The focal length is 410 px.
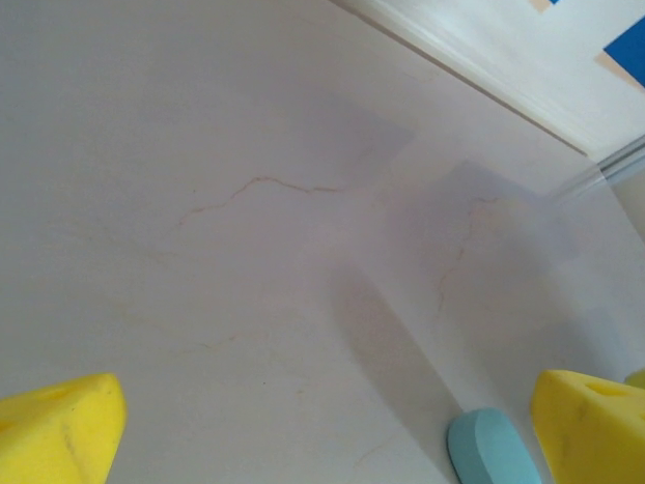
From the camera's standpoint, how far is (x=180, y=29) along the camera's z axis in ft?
0.940

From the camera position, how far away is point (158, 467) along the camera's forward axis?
152mm

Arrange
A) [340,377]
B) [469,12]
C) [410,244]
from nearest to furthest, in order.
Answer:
[340,377] → [410,244] → [469,12]

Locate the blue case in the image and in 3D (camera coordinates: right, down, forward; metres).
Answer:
(491, 451), at (0.090, 0.112, 0.217)

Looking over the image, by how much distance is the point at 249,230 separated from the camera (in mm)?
231

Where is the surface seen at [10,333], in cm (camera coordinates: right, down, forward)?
(-11.4, 3.3, 14.7)

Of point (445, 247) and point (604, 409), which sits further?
point (445, 247)

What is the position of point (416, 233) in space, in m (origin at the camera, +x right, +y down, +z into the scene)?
(0.074, -0.007, 0.321)

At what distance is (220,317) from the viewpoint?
7.69 inches

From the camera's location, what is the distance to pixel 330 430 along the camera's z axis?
7.78 inches

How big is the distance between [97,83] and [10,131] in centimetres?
5.7

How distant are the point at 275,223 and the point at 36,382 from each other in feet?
0.457

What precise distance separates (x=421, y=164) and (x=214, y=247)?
238mm

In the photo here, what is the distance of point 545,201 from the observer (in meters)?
0.516

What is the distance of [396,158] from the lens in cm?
36.4

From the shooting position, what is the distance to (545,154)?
2.018 ft

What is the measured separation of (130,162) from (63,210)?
0.145ft

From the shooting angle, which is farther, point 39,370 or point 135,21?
point 135,21
